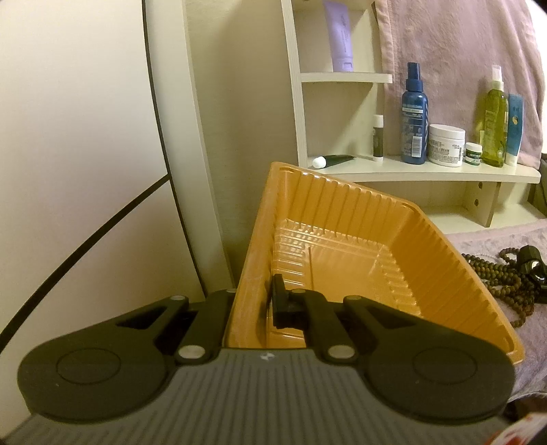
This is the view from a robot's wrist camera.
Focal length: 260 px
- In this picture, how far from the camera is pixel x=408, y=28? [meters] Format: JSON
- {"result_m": 0.275}
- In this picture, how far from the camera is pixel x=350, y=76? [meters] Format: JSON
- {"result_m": 0.268}
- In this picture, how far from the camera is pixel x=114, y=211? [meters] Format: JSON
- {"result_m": 0.288}
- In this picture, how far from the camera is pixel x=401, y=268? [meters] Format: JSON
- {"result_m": 0.283}
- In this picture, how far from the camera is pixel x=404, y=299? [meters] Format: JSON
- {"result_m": 0.235}
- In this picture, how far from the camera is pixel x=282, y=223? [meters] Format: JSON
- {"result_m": 0.316}
